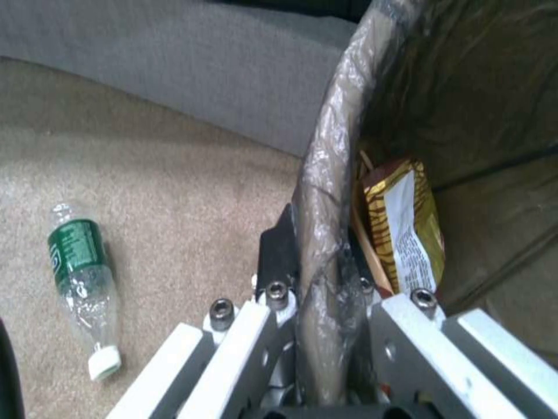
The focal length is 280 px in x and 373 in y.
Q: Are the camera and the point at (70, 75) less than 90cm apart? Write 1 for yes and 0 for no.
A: 1
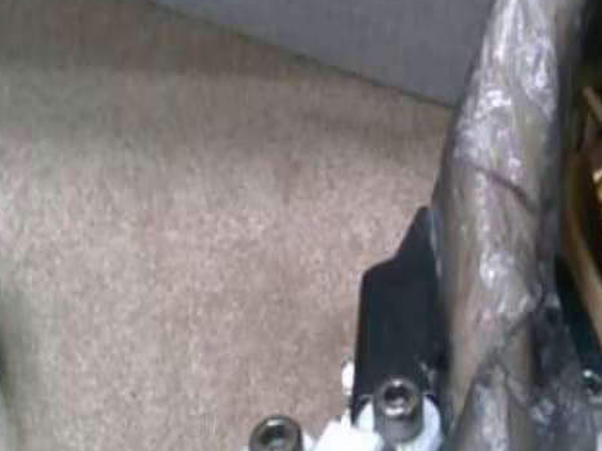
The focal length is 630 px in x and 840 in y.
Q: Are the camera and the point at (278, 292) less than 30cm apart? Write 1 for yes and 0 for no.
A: 0
